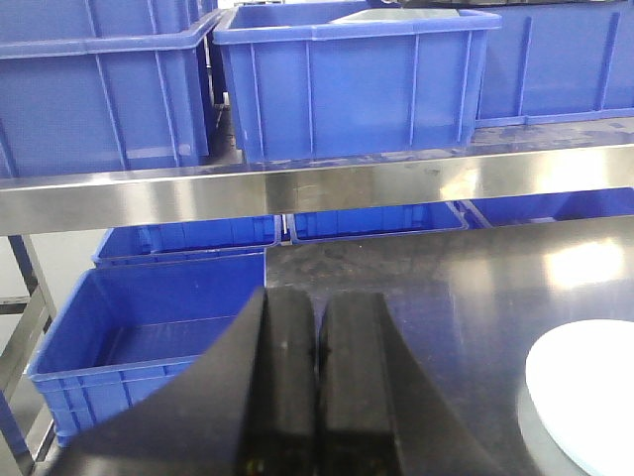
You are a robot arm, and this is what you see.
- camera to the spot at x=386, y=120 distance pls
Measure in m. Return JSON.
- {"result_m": 0.635}
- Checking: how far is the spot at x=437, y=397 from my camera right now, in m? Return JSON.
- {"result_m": 0.079}
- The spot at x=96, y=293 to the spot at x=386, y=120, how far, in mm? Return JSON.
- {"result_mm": 776}
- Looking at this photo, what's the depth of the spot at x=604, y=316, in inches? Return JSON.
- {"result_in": 18.8}
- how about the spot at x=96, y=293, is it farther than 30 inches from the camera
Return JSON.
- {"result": true}
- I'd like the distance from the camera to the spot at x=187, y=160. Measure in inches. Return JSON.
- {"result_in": 24.4}
